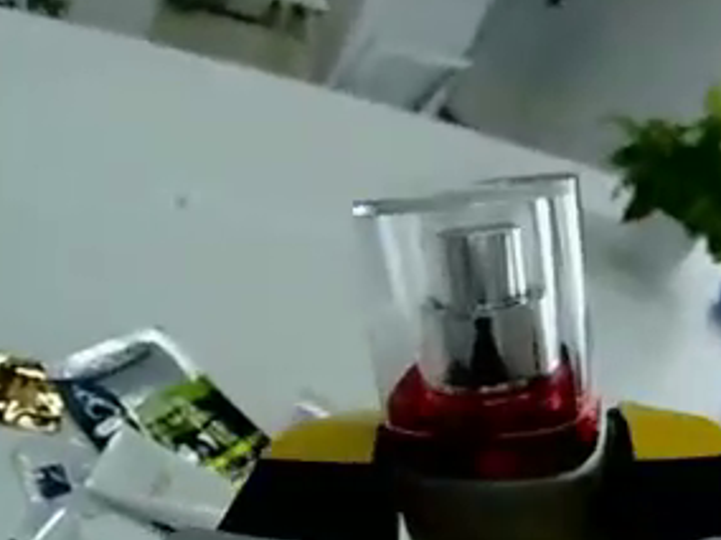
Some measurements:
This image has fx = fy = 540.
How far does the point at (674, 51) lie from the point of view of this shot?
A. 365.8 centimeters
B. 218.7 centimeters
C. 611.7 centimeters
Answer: B
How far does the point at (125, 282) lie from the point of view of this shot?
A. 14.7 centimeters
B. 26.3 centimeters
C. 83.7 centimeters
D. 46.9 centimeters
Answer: D
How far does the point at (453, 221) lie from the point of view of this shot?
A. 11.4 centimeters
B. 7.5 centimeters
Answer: B
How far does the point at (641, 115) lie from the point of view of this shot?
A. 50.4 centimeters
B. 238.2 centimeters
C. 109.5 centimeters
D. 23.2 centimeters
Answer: B
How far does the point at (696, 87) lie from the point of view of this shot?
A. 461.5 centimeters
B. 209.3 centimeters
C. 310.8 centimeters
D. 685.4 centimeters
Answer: B
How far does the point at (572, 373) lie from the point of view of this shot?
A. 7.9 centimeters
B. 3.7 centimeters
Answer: A
